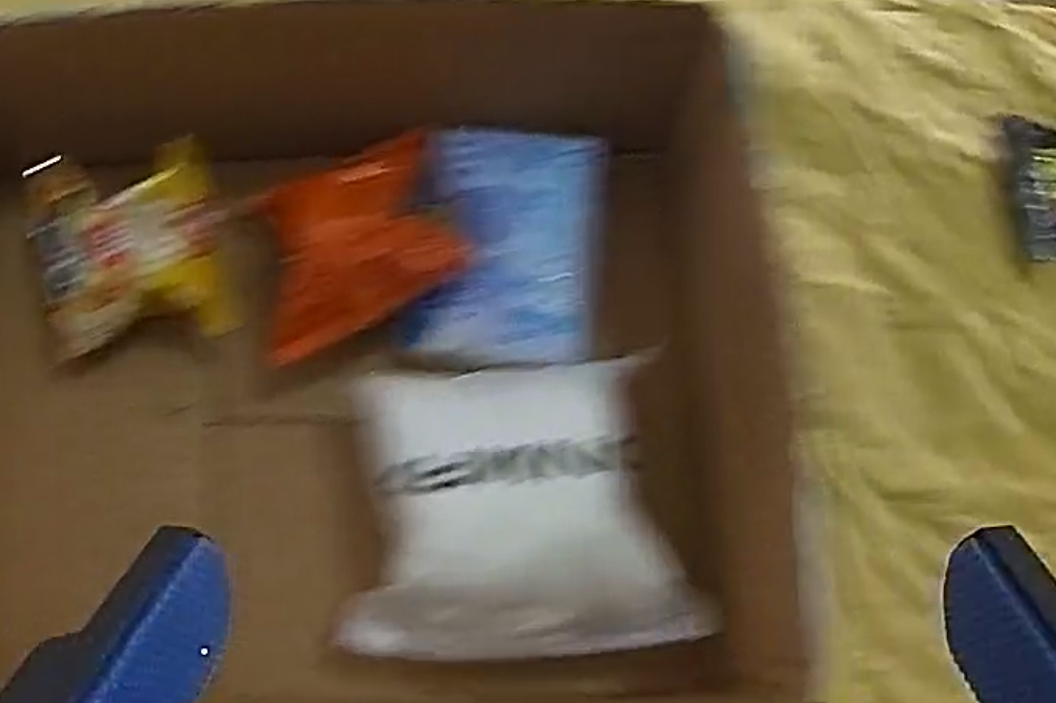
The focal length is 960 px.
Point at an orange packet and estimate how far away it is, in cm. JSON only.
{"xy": [351, 250], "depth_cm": 34.8}
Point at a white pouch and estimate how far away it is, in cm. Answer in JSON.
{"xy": [512, 515], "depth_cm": 30.9}
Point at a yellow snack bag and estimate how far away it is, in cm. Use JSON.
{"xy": [131, 250], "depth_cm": 33.9}
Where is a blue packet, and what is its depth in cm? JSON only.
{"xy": [512, 250], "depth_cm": 36.1}
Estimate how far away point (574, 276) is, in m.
0.365
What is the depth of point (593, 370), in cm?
34.2
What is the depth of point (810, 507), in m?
0.272
